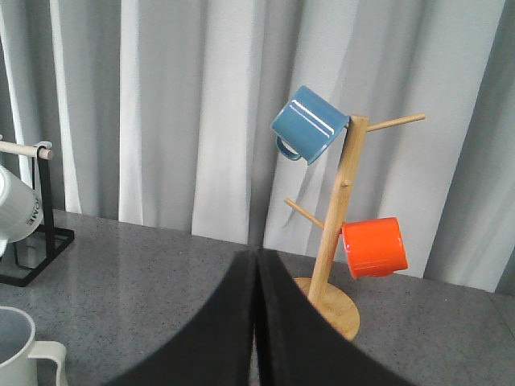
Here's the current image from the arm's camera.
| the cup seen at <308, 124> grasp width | 66 mm |
